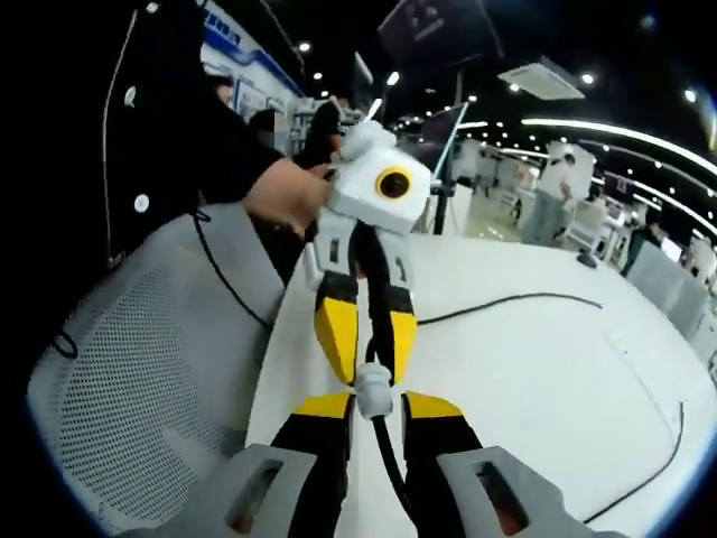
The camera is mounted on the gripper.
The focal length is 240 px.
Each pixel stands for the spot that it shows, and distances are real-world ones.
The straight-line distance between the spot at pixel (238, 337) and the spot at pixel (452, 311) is 297 millimetres.
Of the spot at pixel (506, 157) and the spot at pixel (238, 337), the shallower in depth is the spot at pixel (238, 337).
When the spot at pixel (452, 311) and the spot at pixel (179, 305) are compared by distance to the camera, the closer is the spot at pixel (179, 305).
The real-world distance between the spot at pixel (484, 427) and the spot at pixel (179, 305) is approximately 316 millimetres.
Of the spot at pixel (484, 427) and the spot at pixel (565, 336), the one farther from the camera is the spot at pixel (565, 336).
